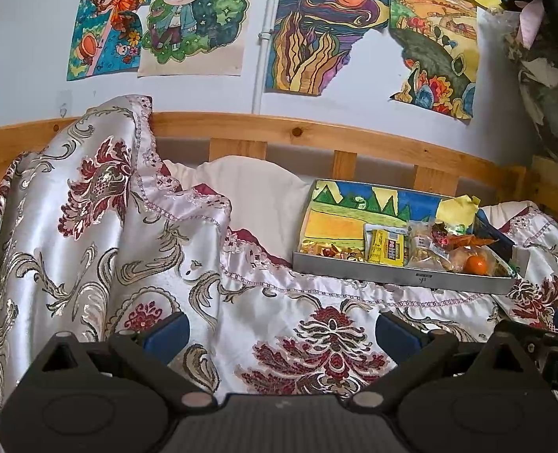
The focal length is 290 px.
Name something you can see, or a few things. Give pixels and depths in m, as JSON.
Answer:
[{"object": "shallow metal tray", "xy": [399, 276], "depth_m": 0.365}, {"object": "small orange fruit", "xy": [477, 264], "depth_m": 0.338}, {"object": "bedspread", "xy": [84, 215], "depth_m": 0.267}, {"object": "white pillow", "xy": [257, 195], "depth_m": 0.502}, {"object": "yellow packet", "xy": [385, 248], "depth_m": 0.402}]

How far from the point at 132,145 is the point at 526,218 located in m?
0.721

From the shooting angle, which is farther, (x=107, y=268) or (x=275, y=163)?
(x=275, y=163)

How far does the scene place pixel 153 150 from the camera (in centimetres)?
48.6

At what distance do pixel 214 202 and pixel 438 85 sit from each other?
0.589 metres

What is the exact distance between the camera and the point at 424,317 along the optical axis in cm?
31.7

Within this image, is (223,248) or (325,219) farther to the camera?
(325,219)

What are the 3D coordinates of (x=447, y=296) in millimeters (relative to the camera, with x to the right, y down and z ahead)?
(231, 93, 345)

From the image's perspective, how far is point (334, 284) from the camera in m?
0.364

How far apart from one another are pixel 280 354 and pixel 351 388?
2.84 inches

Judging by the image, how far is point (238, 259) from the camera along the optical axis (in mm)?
383

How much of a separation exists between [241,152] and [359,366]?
1.523 ft

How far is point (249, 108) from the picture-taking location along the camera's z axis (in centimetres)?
61.2

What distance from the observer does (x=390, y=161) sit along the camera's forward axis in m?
0.591

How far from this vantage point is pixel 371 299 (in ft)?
1.143

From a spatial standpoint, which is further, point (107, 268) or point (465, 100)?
point (465, 100)

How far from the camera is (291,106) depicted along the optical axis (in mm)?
609

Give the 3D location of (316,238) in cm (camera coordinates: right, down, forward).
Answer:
(6.0, 1.9, 46.5)
